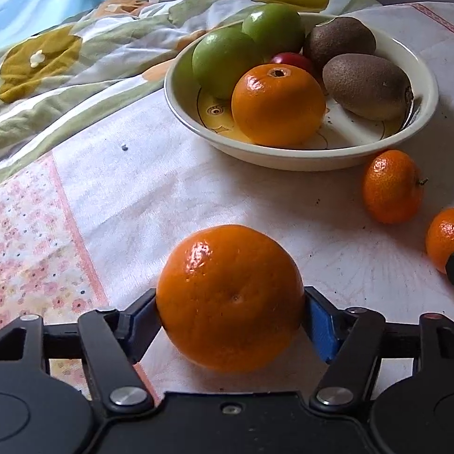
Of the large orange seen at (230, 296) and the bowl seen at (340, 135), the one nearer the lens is the large orange.
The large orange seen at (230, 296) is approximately 0.06m in width.
